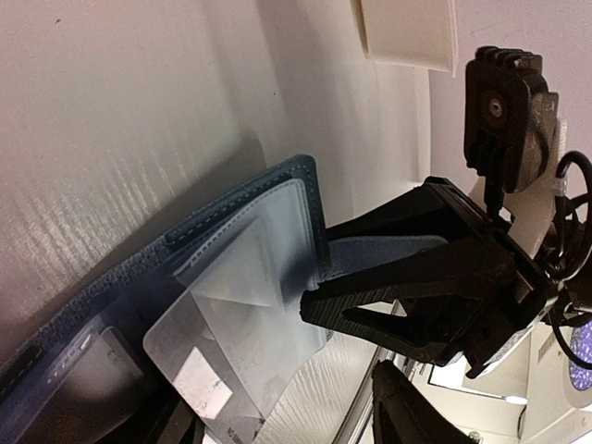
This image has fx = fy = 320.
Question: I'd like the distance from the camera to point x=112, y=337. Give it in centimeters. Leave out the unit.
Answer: 6.3

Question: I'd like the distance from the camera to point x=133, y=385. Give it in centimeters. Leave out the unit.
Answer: 6.7

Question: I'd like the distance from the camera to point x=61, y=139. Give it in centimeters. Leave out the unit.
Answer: 5.4

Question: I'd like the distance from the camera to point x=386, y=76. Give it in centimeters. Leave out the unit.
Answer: 24.6

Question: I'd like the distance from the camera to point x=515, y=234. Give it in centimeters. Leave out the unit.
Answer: 12.6

